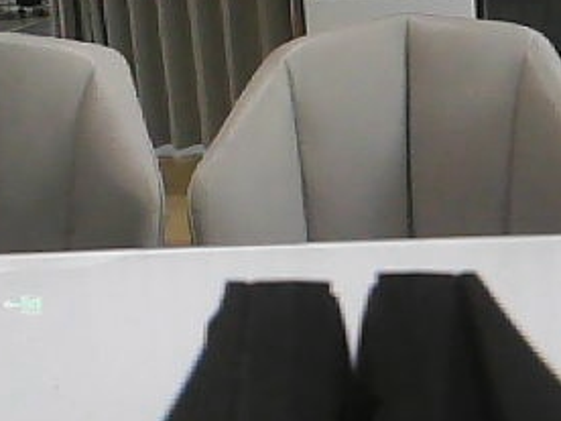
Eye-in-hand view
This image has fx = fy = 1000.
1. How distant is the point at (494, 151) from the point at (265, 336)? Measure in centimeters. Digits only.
106.6
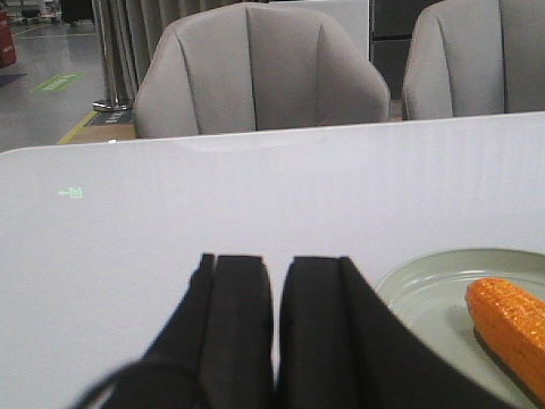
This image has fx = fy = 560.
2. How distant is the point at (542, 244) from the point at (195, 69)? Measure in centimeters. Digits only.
76.1
